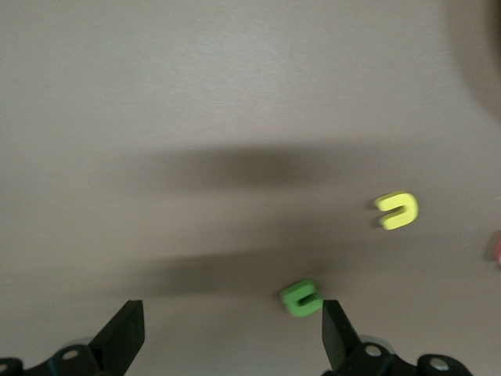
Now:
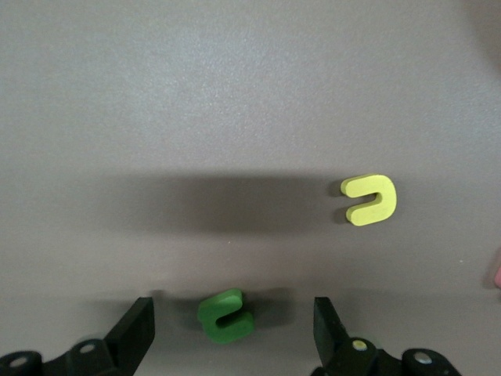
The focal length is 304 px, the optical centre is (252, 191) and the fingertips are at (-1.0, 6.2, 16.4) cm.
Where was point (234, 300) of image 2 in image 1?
[308, 287]
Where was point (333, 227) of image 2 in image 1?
[371, 231]
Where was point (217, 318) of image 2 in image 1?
[298, 300]
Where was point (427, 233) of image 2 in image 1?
[440, 228]
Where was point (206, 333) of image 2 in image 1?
[290, 310]
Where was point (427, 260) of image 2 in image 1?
[441, 246]
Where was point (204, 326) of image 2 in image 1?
[289, 306]
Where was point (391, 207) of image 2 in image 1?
[413, 214]
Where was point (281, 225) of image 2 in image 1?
[334, 233]
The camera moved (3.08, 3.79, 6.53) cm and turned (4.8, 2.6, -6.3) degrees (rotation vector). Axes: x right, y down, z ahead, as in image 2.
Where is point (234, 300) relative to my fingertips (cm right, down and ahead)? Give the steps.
In image 1: (308, 287)
Lens distortion: small
Without the rotation = (308, 287) rotated by (-4.8, -2.6, 6.3) degrees = (283, 320)
Parallax in x = 283 - 234 = 49 px
Pixels from centre = 283 - 252 = 31 px
Depth = (focal length × move right - pixels from centre × move ahead) / parallax = (304 × 3.08 - 31 × 6.53) / 49 = (936.32 - 202.43) / 49 = 733.89 / 49 = 15.0 cm
Right of the camera = (x - centre x) × depth / focal length = (234 - 252) × 15.0 / 304 = -0.9 cm
Down from the camera = (y - centre y) × depth / focal length = (300 - 191) × 15.0 / 304 = 5.4 cm
From the fingertips = (right, down, depth) - fingertips = (-0.9, 5.4, 15.0) - (-1.0, 6.2, 16.4) = (0.1, -0.8, -1.4) cm
Would closing now pinch that exact spot? yes
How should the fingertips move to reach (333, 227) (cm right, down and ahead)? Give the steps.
In image 1: (371, 231)
Lens distortion: small
Without the rotation = (371, 231) rotated by (-4.8, -2.6, 6.3) degrees = (351, 268)
Parallax in y = 268 - 227 = 41 px
Pixels from centre = 268 - 191 = 77 px
Depth = (focal length × move down - pixels from centre × move ahead) / parallax = (304 × 3.79 - 77 × 6.53) / 41 = (1152.16 - 502.81) / 41 = 649.35 / 41 = 15.8 cm
Right of the camera = (x - centre x) × depth / focal length = (333 - 252) × 15.8 / 304 = 4.2 cm
Down from the camera = (y - centre y) × depth / focal length = (227 - 191) × 15.8 / 304 = 1.9 cm
From the fingertips = (right, down, depth) - fingertips = (4.2, 1.9, 15.8) - (-1.0, 6.2, 16.4) = (5.2, -4.3, -0.6) cm
Would closing now pinch that exact spot? no
